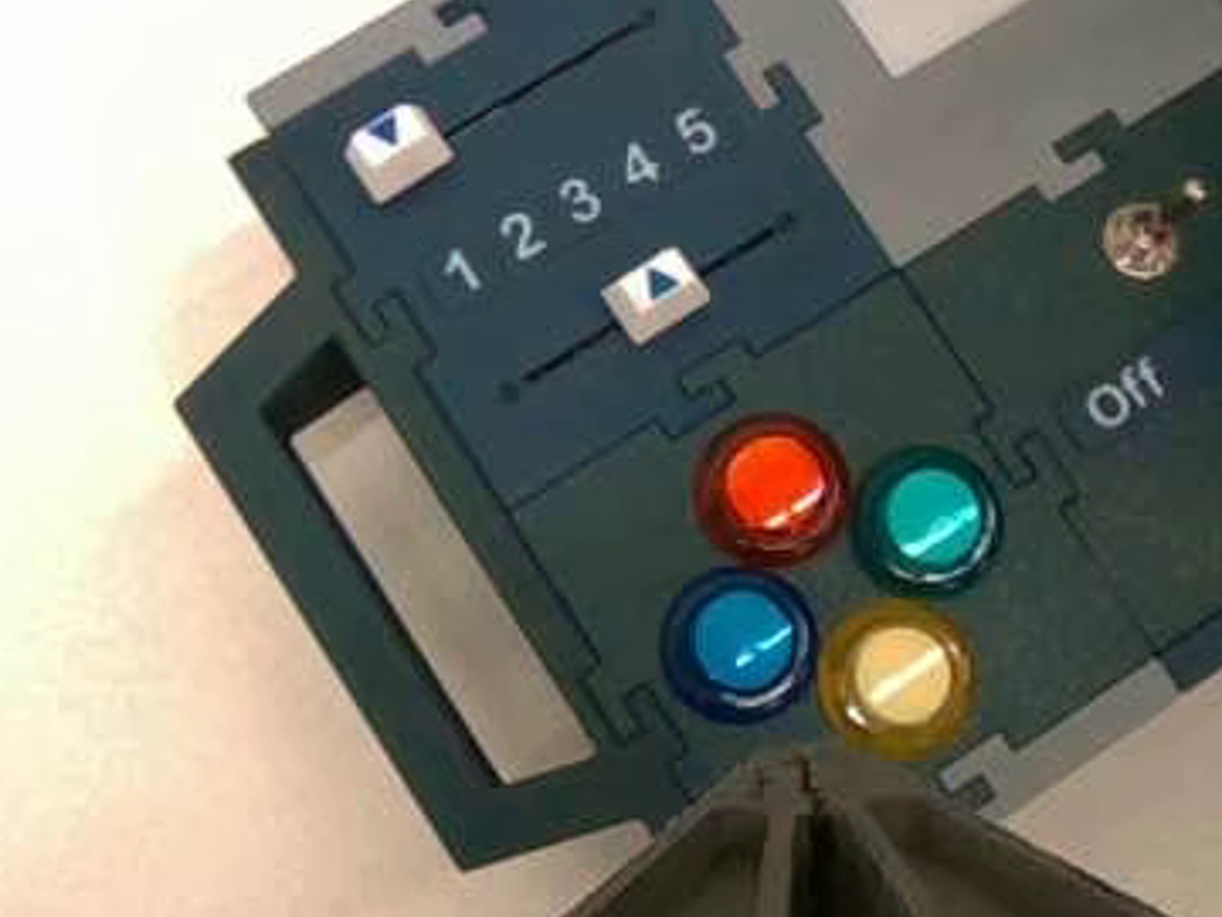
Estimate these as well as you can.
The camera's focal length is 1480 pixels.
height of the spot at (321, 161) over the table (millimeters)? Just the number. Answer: 83
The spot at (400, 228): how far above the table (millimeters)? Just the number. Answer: 84
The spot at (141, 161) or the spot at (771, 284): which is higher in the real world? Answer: spot at (771, 284)
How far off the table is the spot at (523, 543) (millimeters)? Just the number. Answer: 86
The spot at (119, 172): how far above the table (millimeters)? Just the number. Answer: 0
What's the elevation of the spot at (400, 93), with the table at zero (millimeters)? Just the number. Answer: 83
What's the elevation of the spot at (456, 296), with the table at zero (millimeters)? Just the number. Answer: 85
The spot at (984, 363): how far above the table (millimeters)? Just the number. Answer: 84
